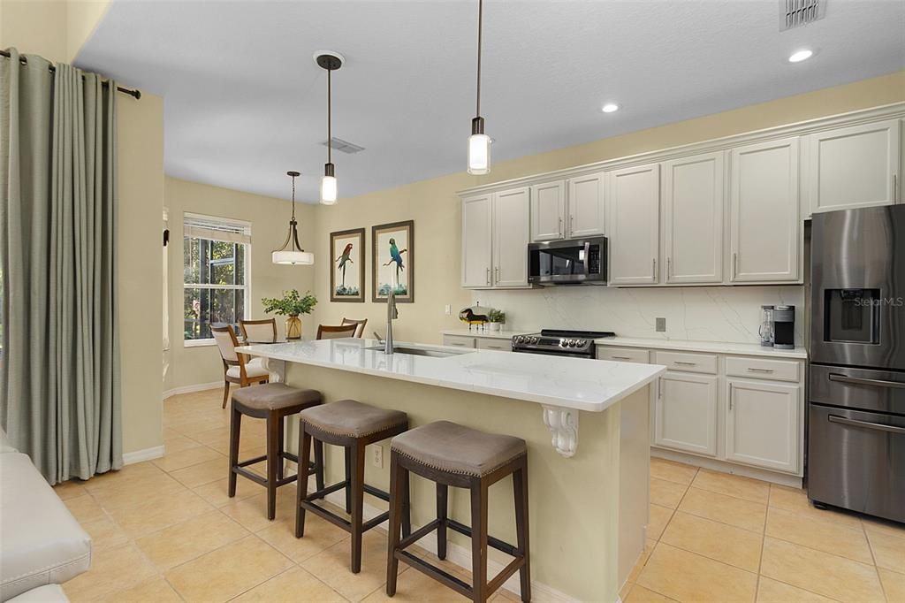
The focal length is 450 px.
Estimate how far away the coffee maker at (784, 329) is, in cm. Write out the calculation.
Opposite edges: (784, 305), (784, 348)
Physical size: about 30.8 cm
Apparent size = 348 - 305 = 43 px
Distance from the camera = focal length * physical size / apparent size = 450 * 30.8 / 43 = 322.3 cm
